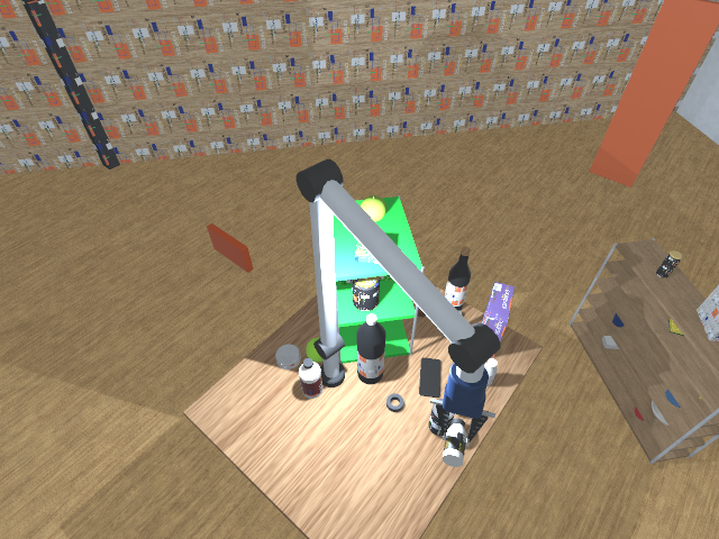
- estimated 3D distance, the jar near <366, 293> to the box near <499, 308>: 44 cm.
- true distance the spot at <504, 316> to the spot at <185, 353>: 191 cm.
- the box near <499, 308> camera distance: 145 cm.
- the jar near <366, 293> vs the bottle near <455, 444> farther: The jar.
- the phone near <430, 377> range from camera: 151 cm.
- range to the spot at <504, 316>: 143 cm.
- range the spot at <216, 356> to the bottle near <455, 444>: 192 cm.
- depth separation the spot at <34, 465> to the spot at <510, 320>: 57 cm.
